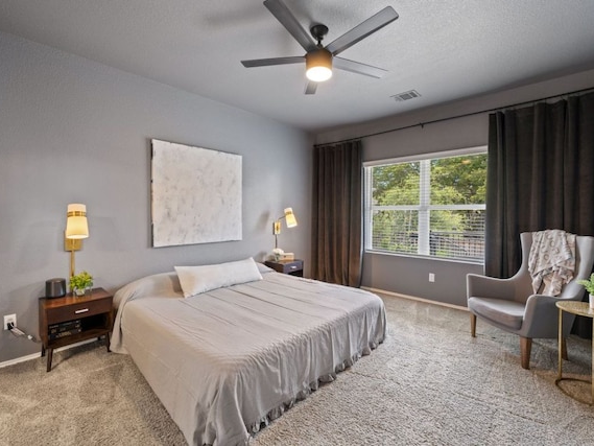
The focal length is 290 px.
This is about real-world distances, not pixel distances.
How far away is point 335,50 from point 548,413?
9.25 feet

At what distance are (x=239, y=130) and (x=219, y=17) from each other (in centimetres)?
191

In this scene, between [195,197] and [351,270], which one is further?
[351,270]

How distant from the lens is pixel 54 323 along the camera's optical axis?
7.78 feet

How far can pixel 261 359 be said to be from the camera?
5.75ft

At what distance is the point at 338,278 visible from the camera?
491cm

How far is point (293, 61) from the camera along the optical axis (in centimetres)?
218

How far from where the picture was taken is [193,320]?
2235 mm

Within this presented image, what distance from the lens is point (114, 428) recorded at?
5.73 feet

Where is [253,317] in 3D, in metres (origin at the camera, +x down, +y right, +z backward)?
(0.74, -0.34, -2.31)

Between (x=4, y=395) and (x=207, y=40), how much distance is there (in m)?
3.04

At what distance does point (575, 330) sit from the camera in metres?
2.95

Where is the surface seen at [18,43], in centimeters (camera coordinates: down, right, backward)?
(-150, -232, -248)

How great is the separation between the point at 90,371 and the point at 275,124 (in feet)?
12.3

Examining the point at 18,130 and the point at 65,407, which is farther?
the point at 18,130

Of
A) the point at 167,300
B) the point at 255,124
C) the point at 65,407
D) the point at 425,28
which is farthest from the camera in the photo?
the point at 255,124

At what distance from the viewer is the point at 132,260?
313 cm

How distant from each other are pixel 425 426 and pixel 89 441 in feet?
6.36

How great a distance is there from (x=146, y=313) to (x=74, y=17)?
7.57ft

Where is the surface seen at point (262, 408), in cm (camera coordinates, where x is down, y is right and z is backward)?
(110, -20, -173)

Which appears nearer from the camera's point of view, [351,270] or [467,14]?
[467,14]

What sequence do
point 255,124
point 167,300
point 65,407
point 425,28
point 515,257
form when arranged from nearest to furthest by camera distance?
1. point 65,407
2. point 425,28
3. point 167,300
4. point 515,257
5. point 255,124

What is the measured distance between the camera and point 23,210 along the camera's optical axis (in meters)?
2.52
